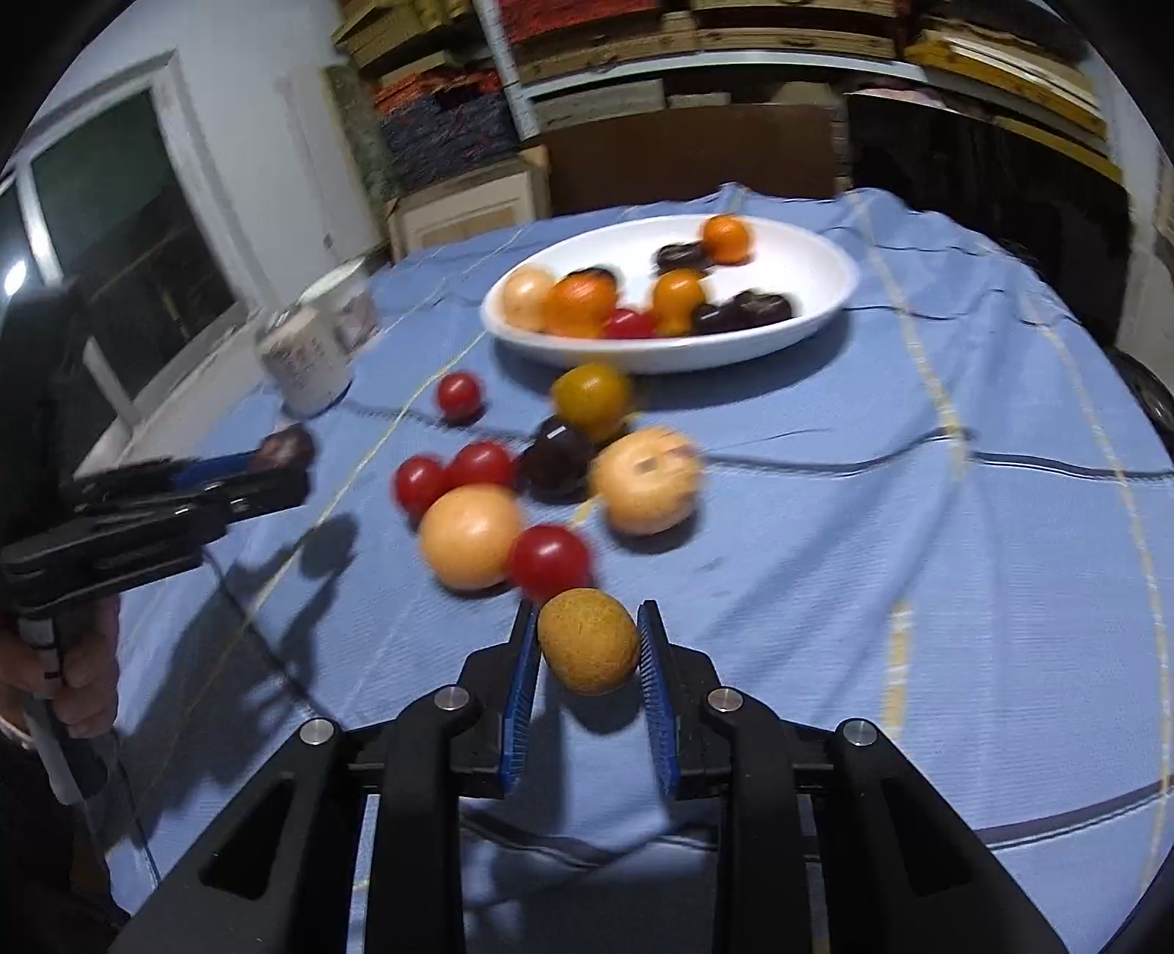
### checking depth order, the pale peach-coloured round fruit @ (470,528) or the orange @ (727,240) nearer the camera?
the pale peach-coloured round fruit

### Verify: width of the tan round fruit @ (588,641) > 4.3 centimetres? Reply YES or NO.
NO

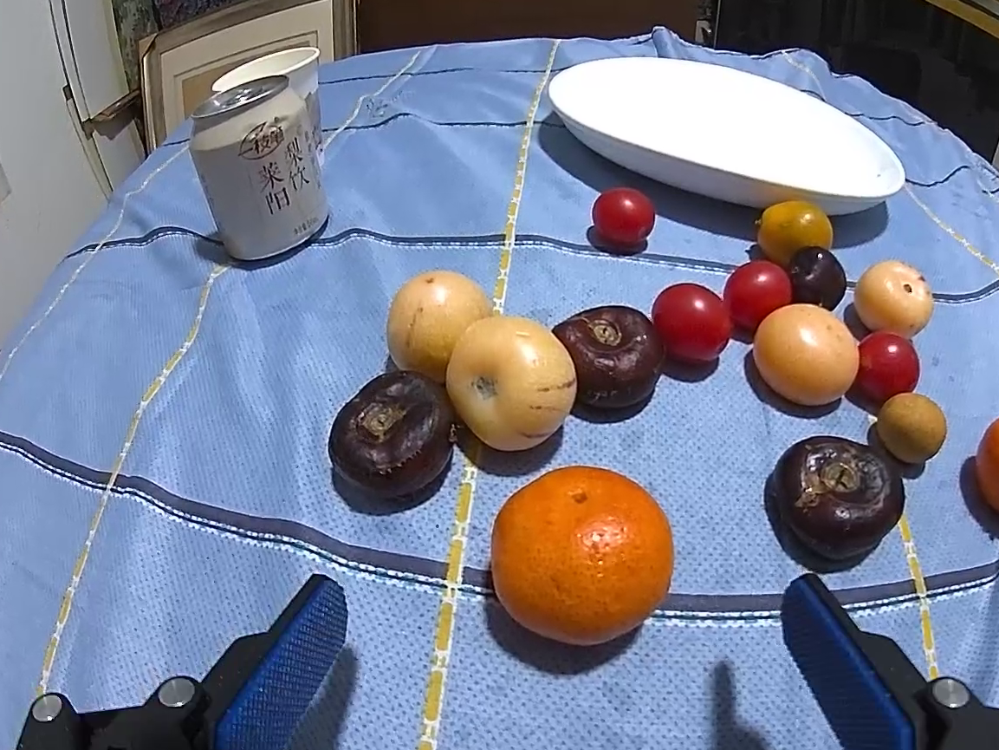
### checking depth order, the white paper cup or the large orange mandarin @ (581,544) nearer the camera?
the large orange mandarin

### Verify: width of the large orange mandarin @ (581,544) > 5.9 centimetres? Reply YES or NO.
NO

